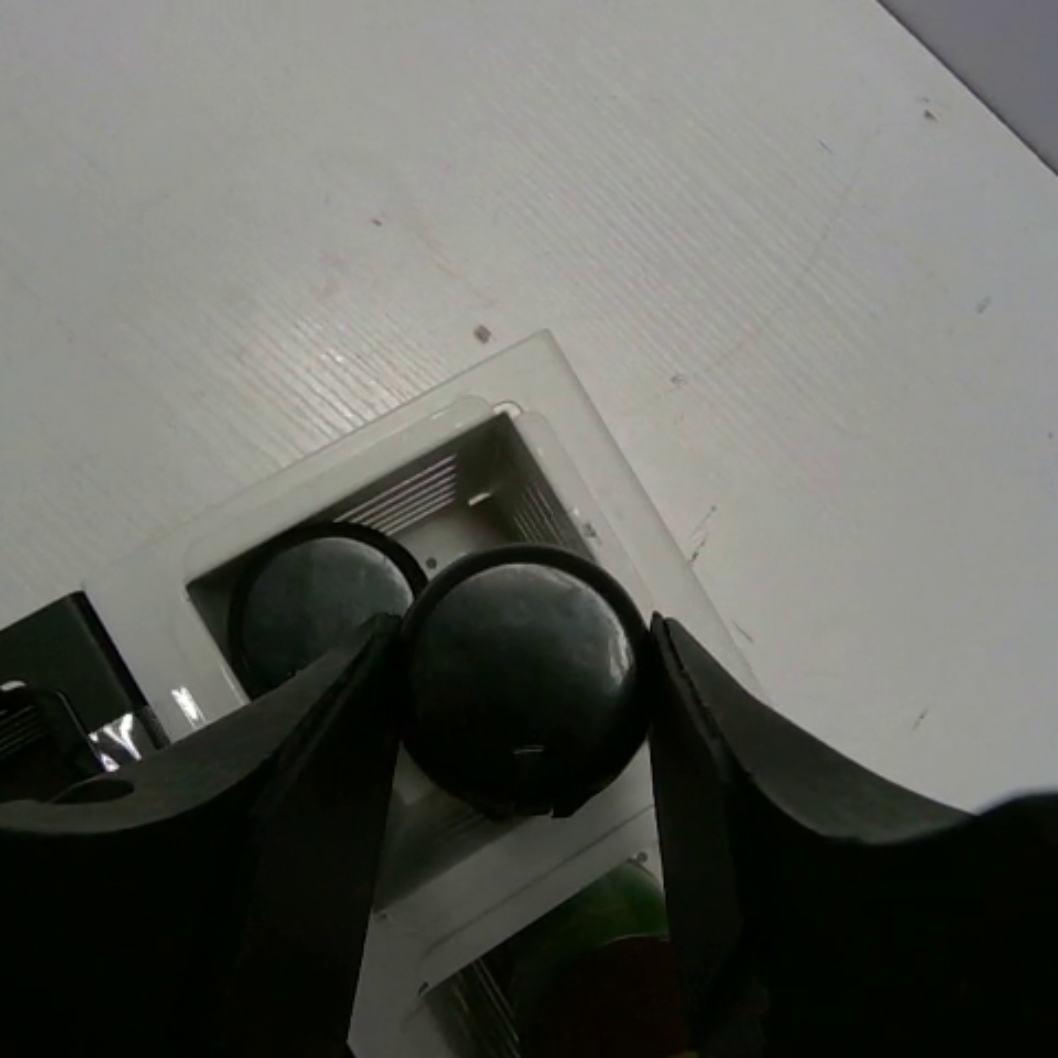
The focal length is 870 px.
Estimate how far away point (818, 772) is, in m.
0.08
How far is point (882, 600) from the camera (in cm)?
32.6
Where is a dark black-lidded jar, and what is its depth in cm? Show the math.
Location: (519, 668)
Endpoints: (525, 543), (525, 816)
Size in pixels = 816 - 543 = 273 px
True size ≈ 4.1 cm
Distance from the camera = focal length × true size / size in pixels = 870 × 4.1 / 273 = 13.1 cm
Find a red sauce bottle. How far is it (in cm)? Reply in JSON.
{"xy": [607, 968], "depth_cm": 18.4}
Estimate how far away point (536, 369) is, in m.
0.18
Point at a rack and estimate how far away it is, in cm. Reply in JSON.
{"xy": [541, 430], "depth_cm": 18.0}
